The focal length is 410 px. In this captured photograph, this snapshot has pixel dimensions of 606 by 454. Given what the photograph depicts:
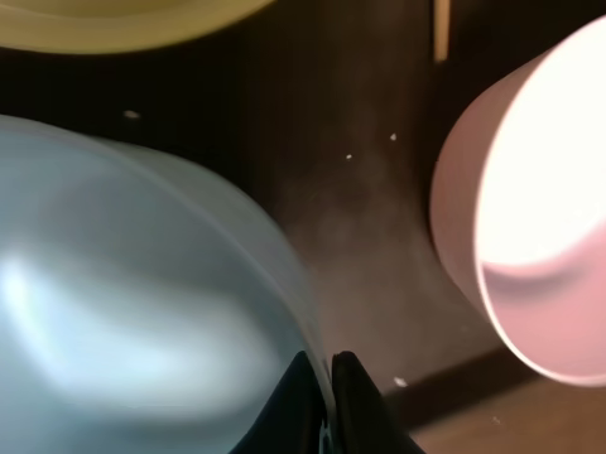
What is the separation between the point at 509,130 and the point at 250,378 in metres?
0.129

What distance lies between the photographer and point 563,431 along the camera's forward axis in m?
0.196

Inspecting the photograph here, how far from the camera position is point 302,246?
148mm

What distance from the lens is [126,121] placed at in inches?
5.05

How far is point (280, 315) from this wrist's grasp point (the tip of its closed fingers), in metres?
0.040

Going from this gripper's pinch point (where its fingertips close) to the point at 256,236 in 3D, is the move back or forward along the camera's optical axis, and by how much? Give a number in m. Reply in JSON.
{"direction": "forward", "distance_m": 0.041}

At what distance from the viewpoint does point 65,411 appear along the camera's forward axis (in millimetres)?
131

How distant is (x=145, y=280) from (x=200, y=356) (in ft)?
0.102

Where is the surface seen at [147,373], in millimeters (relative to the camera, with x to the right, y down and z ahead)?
(-51, 49, 137)

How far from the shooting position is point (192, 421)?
136 mm

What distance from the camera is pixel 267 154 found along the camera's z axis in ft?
0.457

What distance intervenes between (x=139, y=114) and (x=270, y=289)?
2.68 inches

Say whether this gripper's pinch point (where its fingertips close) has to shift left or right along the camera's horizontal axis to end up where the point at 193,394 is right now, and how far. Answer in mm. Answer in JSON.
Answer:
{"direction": "left", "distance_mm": 40}

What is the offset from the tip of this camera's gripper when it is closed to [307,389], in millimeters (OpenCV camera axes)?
(-3, -4, -20)

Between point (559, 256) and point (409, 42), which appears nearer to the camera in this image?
point (409, 42)

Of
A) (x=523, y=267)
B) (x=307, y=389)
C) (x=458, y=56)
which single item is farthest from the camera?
(x=523, y=267)

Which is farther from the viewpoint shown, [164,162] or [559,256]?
[559,256]

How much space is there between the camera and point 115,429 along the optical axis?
13.4 centimetres

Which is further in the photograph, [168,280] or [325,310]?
[325,310]

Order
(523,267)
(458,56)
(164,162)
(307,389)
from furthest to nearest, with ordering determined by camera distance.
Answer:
(523,267)
(458,56)
(164,162)
(307,389)

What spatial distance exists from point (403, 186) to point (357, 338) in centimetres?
6.2

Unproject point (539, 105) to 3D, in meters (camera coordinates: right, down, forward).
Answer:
(0.087, -0.045, 0.146)

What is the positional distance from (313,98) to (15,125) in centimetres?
8.9

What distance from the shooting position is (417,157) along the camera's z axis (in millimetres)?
152

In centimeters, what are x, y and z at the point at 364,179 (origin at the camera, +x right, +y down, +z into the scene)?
(2.2, -1.7, 14.9)

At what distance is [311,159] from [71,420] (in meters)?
0.114

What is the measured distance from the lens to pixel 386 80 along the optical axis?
0.144 metres
